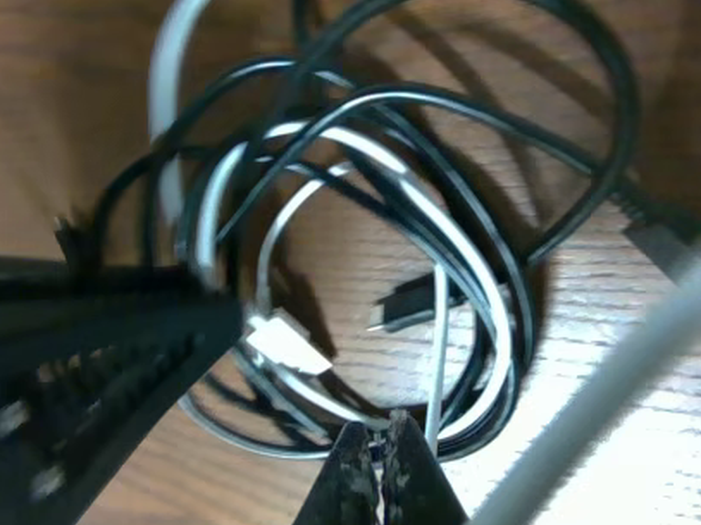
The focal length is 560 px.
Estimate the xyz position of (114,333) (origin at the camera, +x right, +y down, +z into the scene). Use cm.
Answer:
(-5.7, 1.7, 13.6)

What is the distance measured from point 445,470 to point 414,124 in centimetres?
10.3

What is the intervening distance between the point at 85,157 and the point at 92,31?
0.152ft

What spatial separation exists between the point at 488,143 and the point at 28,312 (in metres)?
0.118

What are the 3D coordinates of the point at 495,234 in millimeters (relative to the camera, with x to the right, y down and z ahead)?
(37, -7, 140)

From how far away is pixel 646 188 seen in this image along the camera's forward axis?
0.414 feet

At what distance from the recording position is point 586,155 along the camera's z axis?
0.130 m

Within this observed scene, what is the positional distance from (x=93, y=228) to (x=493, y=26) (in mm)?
171

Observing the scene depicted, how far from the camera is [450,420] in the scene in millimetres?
158

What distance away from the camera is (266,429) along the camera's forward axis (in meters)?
0.204

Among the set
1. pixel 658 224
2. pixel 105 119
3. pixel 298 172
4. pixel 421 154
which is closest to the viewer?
pixel 658 224

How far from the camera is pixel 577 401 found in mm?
140

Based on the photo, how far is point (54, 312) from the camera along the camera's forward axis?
0.134 m

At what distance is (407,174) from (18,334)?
97 mm

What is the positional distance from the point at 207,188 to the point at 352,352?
6.7cm

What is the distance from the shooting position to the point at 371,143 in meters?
0.146

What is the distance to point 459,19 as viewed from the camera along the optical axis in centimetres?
13.9

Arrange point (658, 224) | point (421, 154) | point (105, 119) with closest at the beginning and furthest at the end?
point (658, 224), point (421, 154), point (105, 119)

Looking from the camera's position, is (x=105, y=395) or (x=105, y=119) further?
(x=105, y=119)

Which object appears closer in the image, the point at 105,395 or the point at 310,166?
the point at 105,395

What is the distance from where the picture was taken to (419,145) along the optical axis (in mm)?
145

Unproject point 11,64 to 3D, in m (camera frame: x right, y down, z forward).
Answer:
(-0.138, -0.081, 0.232)

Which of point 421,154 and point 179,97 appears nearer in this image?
point 421,154
